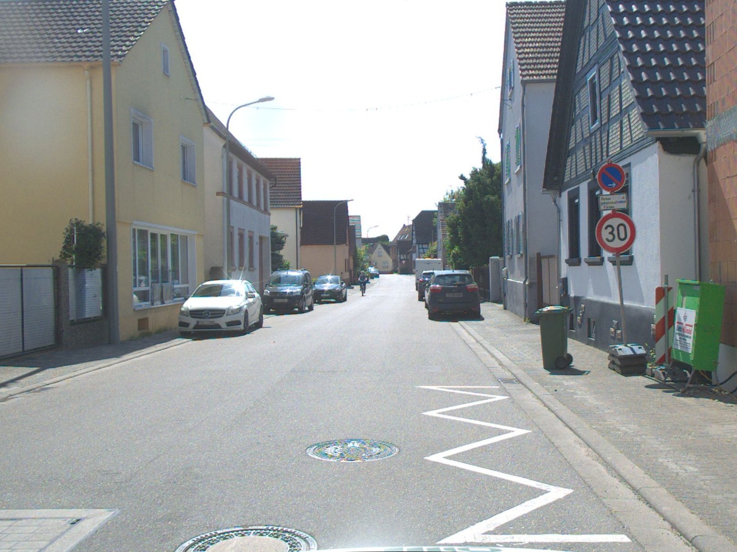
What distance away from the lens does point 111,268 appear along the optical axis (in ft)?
58.6

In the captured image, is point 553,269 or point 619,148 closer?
point 619,148

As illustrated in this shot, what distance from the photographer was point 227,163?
29.4 m

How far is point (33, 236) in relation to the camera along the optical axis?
18.9 metres

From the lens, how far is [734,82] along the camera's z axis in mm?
8890

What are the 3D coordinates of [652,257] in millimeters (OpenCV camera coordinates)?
(4221, -259, 10874)

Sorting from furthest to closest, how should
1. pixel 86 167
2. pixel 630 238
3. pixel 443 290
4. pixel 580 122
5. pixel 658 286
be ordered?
pixel 443 290
pixel 86 167
pixel 580 122
pixel 630 238
pixel 658 286

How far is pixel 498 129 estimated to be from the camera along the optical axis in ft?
94.9

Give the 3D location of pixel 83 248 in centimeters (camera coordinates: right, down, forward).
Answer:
(-647, -60, 1722)

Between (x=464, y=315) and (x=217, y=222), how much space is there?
10.4m

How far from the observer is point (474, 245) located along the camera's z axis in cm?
3827

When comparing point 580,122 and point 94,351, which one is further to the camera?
point 94,351

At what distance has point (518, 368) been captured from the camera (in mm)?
11735

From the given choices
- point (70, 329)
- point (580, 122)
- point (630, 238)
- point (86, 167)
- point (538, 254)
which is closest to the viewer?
point (630, 238)

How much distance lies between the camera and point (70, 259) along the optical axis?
670 inches

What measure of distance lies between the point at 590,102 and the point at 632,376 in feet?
19.7

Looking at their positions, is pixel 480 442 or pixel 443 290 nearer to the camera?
pixel 480 442

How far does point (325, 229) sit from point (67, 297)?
2504 inches

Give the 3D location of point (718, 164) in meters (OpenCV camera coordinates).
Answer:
(4.54, -1.37, 9.43)

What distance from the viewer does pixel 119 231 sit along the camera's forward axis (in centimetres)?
1894

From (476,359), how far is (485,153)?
106 feet

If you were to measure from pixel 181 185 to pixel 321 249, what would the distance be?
55048 millimetres

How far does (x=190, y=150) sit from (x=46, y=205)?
7079 millimetres
